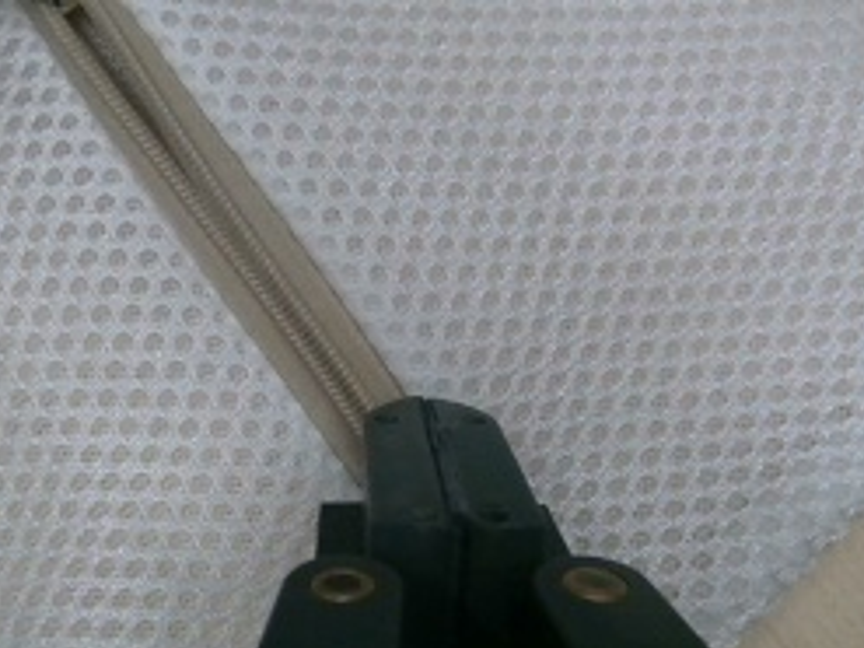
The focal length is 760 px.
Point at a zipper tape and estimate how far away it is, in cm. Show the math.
Pixel: (215, 194)
Endpoints: (184, 244), (261, 189)
Apparent size = √((261 − 184)² + (244 − 189)²) = 95 px
Real size ≈ 1.3 cm
Depth = focal length × real size / apparent size = 760 × 1.3 / 95 = 10.4 cm
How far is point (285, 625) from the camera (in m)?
0.061
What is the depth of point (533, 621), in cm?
6.7
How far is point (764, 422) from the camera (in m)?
0.109
